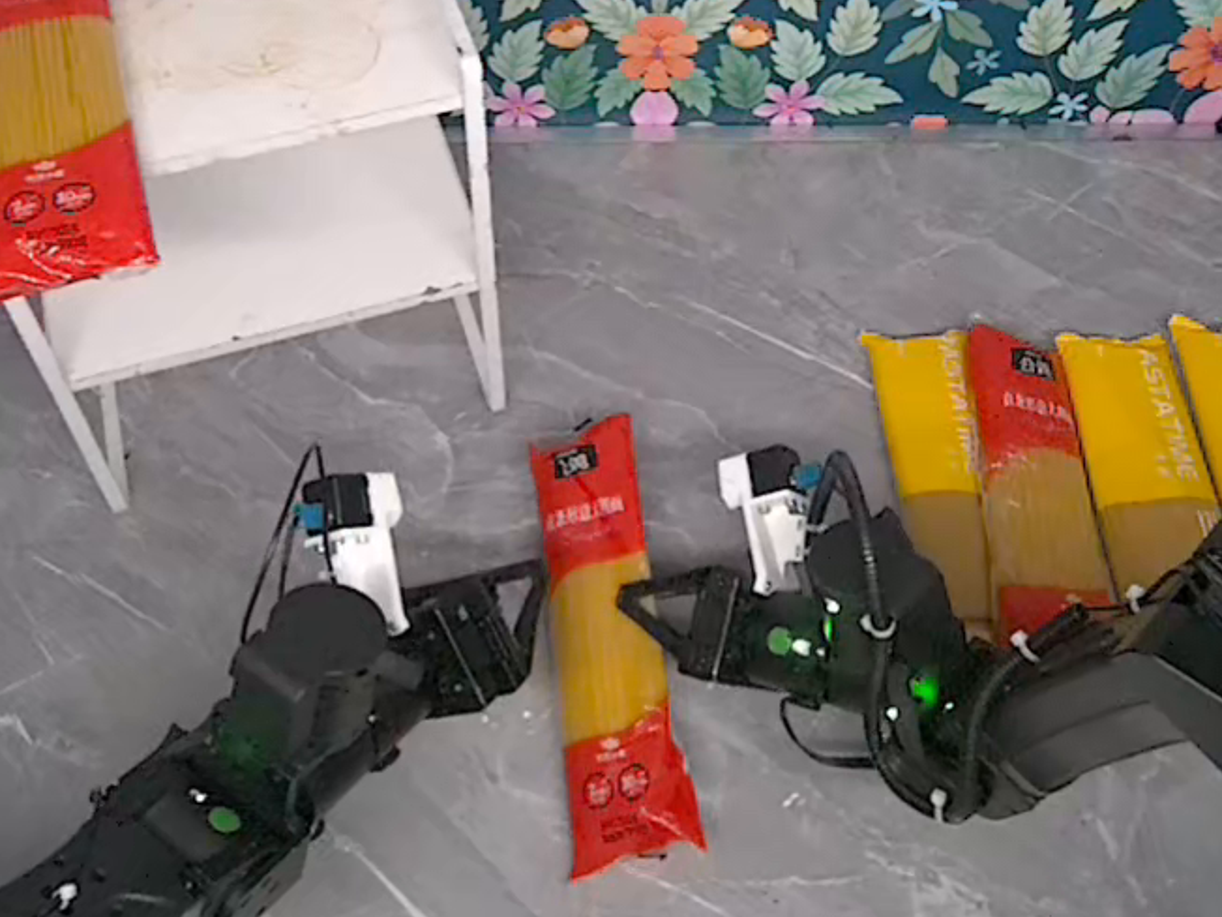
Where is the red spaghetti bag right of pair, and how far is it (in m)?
(57, 173), 0.721 m
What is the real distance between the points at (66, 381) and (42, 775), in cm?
25.7
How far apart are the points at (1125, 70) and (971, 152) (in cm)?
15.2
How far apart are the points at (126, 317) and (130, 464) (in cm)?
17.1
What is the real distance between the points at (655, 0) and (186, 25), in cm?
45.1
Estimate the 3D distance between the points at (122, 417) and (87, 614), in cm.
15.9
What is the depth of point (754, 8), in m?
1.165
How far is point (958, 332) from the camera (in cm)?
105.7
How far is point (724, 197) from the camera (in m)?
1.203
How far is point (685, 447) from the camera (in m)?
1.030
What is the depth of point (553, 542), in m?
0.935
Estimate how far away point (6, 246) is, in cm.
69.4
